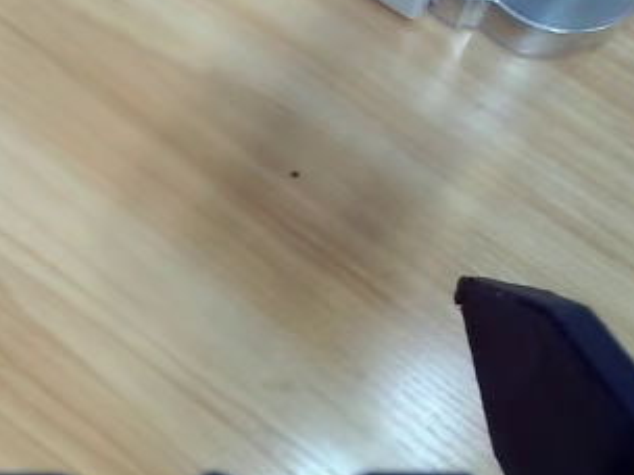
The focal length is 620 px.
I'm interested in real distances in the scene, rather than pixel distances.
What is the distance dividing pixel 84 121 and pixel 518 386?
0.235 meters

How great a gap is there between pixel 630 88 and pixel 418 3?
8.8 centimetres

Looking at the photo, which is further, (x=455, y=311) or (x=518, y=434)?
(x=455, y=311)

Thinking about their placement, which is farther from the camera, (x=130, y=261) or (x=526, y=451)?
(x=130, y=261)

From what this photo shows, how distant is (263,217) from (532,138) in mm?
110

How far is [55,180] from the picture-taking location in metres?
0.276

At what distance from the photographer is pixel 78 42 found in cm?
28.0

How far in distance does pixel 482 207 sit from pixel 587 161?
0.135ft

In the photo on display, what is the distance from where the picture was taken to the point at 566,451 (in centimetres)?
8.8

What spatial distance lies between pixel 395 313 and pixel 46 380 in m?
0.161

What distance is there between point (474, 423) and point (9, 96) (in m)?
0.251

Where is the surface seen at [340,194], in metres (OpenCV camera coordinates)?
(0.009, -0.017, 0.270)

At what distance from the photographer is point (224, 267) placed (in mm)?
269

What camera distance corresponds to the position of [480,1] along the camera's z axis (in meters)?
0.251

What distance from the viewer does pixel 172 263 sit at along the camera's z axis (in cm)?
27.0

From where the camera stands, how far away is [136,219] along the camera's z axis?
27.3 cm

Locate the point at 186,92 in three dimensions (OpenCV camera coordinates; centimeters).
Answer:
(-5.7, -6.3, 27.6)

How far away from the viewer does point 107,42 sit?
0.917 feet

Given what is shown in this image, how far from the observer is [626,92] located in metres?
0.269

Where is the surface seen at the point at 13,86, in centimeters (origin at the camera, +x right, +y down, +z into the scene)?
(-13.9, -7.1, 28.0)
